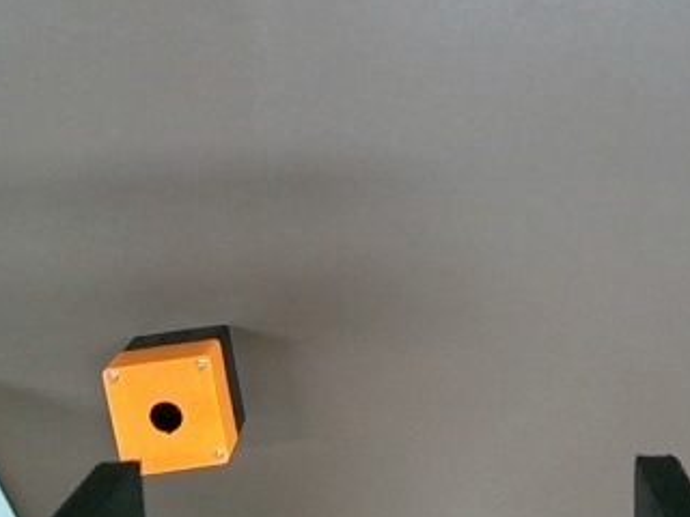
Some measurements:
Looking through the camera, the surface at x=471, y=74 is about 56.5 centimetres away.
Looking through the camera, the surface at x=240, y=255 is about 61.1 centimetres away.
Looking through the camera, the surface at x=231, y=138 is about 59.0 centimetres away.
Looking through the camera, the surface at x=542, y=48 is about 55.6 centimetres away.
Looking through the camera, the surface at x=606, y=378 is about 61.5 centimetres away.
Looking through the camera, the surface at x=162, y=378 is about 57.4 centimetres away.
